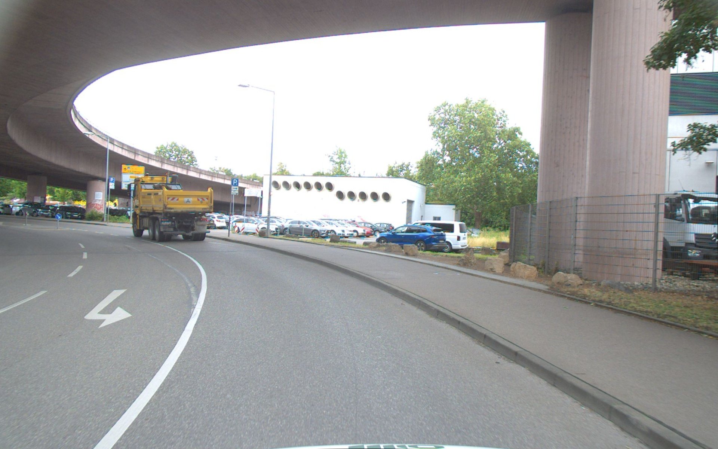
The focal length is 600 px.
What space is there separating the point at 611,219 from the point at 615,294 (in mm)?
5325

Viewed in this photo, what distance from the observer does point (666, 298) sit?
1134 centimetres

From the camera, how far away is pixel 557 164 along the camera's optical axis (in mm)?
20995

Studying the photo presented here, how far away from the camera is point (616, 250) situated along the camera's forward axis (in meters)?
15.5

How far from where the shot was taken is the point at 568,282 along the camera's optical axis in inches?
543

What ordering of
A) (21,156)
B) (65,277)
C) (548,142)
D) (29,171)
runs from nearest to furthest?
(65,277) < (548,142) < (21,156) < (29,171)

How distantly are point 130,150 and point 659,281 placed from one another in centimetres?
6257

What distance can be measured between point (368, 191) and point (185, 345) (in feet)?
223

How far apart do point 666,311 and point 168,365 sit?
24.1ft

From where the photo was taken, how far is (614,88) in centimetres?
1548

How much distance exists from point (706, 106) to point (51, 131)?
2077 inches

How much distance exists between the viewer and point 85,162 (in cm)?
6566

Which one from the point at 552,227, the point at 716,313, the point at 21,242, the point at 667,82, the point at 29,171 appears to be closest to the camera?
the point at 716,313

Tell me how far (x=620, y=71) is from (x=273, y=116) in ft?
76.9

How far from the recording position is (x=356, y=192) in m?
75.5

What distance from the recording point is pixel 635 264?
15371 mm

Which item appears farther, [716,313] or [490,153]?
[490,153]

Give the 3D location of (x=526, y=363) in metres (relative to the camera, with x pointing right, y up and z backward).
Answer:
(1.73, -1.45, -6.46)

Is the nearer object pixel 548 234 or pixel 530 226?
pixel 548 234

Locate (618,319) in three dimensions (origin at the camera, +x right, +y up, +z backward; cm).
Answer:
(366, -136, -872)

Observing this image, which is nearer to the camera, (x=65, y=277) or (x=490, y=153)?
(x=65, y=277)

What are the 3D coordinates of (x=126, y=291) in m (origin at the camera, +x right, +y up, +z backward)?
(-4.85, -1.37, -12.28)

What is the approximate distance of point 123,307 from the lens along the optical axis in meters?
10.1
